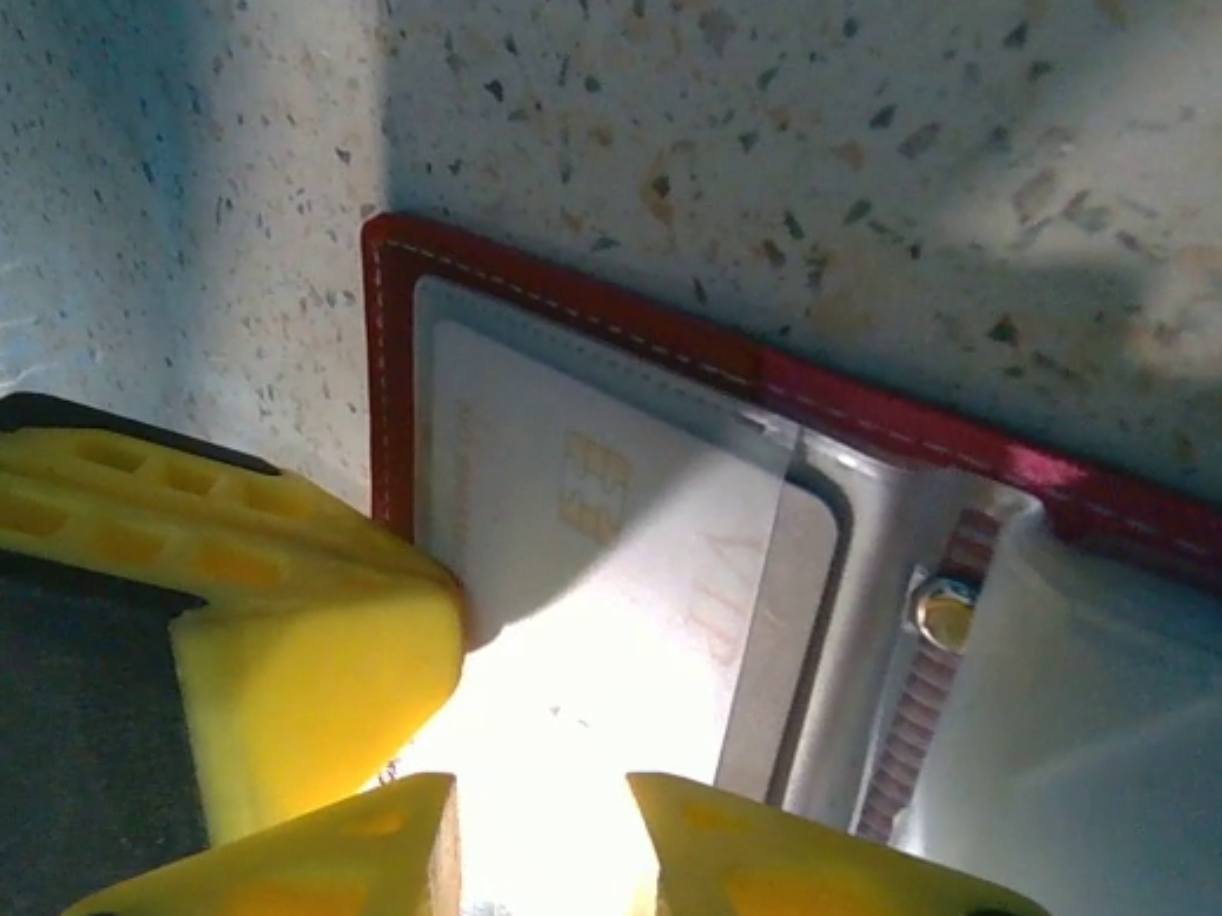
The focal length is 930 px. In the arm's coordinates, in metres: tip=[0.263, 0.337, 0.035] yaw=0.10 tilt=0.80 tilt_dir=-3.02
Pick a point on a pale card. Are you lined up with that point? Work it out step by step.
Pale card: at (594, 540)
Where the gripper would land, going straight down: (653, 729)
Offset right in the image: about -0.010 m
Offset up in the image: about 0.020 m
Image right, in the arm's axes = (cos(yaw), sin(yaw)) = (cos(0.10), sin(0.10)) = (0.995, 0.100)
Image up, in the arm's axes = (-sin(yaw), cos(yaw)) = (-0.100, 0.995)
Move = offset right * image right + offset up * image up = -0.010 * (0.995, 0.100) + 0.020 * (-0.100, 0.995) = (-0.012, 0.019) m
Target = tip + move = (0.263, 0.337) + (-0.012, 0.019) = (0.251, 0.356) m
Distance to move = sqrt((-0.012)^2 + 0.019^2) = 0.022 m
Lined up (within 0.02 m)? 0.022 >= 0.02, so no
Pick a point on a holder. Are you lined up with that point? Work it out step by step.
Holder: at (570, 302)
Where the gripper would land, going straight down: (653, 729)
Offset right in the image: about -0.018 m
Offset up in the image: about 0.045 m
Image right, in the arm's axes = (cos(yaw), sin(yaw)) = (cos(0.10), sin(0.10)) = (0.995, 0.100)
Image up, in the arm's axes = (-sin(yaw), cos(yaw)) = (-0.100, 0.995)
Move = offset right * image right + offset up * image up = -0.018 * (0.995, 0.100) + 0.045 * (-0.100, 0.995) = (-0.022, 0.043) m
Target = tip + move = (0.263, 0.337) + (-0.022, 0.043) = (0.241, 0.380) m
Distance to move = sqrt((-0.022)^2 + 0.043^2) = 0.048 m
Lined up (within 0.02 m)? 0.048 >= 0.02, so no
